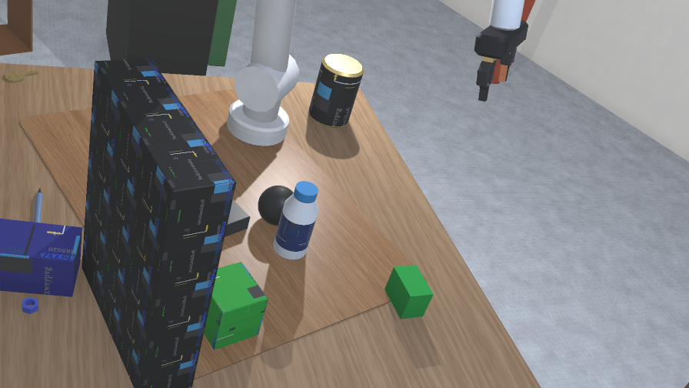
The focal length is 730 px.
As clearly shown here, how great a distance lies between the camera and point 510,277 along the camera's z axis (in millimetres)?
2135

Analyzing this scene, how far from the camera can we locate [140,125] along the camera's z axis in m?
0.650

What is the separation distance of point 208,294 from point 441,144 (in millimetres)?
2007

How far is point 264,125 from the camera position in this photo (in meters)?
1.165

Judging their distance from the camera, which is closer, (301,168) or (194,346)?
(194,346)

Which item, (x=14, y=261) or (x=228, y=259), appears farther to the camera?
(x=228, y=259)

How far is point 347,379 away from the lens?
856 mm

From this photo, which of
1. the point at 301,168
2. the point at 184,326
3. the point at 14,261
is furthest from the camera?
the point at 301,168

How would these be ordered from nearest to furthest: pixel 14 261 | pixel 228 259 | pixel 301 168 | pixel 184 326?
pixel 184 326, pixel 14 261, pixel 228 259, pixel 301 168

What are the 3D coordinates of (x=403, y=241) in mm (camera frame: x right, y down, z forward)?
(88, 70, 1086)

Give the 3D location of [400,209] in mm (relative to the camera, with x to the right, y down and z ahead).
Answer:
(88, 24, 1148)

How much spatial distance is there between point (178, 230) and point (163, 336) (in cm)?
14.0

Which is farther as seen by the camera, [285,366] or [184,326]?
[285,366]

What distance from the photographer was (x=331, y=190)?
1.136 m

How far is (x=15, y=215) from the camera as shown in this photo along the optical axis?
92.3 cm

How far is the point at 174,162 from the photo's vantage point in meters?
0.621

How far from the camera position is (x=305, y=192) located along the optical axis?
36.93 inches

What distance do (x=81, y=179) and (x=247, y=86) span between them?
11.22 inches

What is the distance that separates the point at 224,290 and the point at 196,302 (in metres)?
0.125

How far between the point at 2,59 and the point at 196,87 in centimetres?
137.1

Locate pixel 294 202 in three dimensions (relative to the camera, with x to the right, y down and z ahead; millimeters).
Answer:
(-65, 10, 946)

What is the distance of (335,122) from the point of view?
1.274m

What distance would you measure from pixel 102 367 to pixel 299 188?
1.053ft
